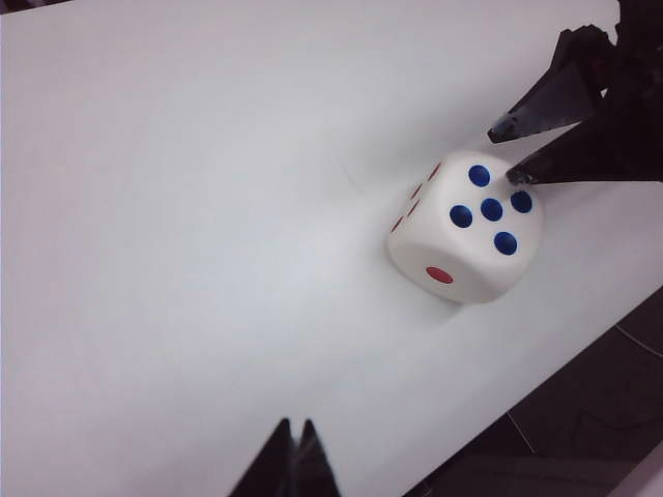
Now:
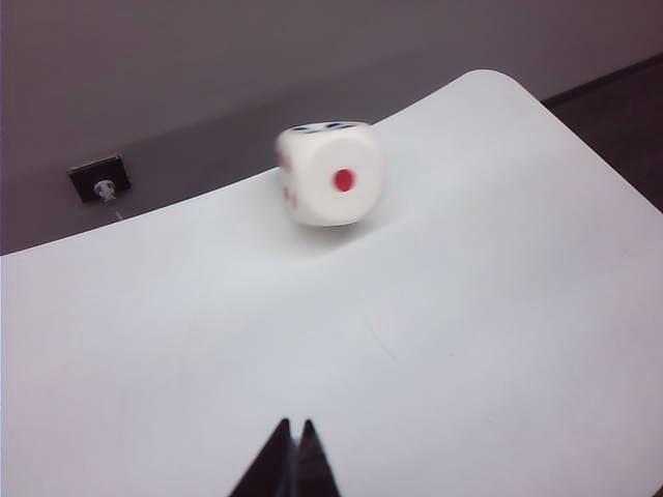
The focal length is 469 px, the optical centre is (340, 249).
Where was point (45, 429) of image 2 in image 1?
out of view
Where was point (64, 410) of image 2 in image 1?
out of view
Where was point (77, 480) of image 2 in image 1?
[8, 295]
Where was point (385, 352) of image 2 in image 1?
[353, 187]
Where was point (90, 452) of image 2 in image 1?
[22, 267]
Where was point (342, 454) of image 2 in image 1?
[300, 284]
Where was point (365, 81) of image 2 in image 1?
out of view
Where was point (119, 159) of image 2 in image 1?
out of view
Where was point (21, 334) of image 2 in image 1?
out of view
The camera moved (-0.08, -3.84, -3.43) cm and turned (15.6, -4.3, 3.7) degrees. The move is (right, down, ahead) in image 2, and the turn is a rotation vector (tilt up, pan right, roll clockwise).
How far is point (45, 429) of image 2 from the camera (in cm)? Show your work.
In image 1: out of view, so can't triangulate
Depth: about 35.0 cm
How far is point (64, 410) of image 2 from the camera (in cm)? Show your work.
In image 1: out of view, so can't triangulate
Depth: about 35.9 cm
